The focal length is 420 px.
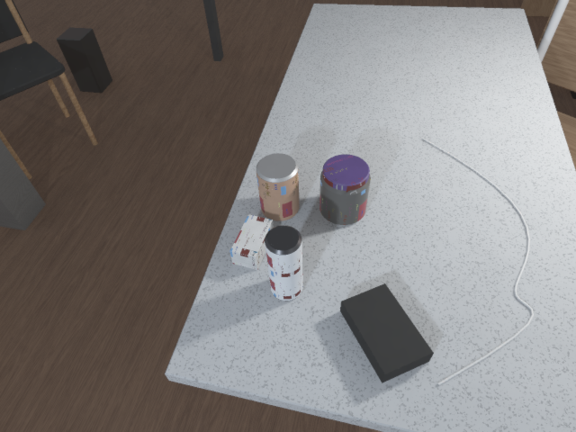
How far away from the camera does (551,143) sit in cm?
90.5

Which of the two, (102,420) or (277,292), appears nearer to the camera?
(277,292)

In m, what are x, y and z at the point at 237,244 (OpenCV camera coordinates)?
(-0.087, 0.048, 0.711)

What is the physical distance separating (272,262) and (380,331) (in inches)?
7.19

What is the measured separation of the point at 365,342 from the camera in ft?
1.965

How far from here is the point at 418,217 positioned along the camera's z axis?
0.787m

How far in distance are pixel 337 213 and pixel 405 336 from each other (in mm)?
243

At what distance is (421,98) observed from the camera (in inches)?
40.58

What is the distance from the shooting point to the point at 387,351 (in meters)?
0.589

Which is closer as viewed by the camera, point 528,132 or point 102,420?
point 528,132

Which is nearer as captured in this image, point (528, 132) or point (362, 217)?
point (362, 217)

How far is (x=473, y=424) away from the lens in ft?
1.821

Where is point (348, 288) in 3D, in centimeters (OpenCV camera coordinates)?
(9.8, 11.8, 69.3)

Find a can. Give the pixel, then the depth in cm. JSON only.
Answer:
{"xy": [278, 186], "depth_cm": 71.8}

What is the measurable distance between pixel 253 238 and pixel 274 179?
10.6 centimetres

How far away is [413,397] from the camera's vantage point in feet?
1.898

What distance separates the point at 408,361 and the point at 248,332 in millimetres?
233

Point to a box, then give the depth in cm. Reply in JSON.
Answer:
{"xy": [385, 332], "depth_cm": 60.7}

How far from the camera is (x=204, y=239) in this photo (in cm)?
181.1
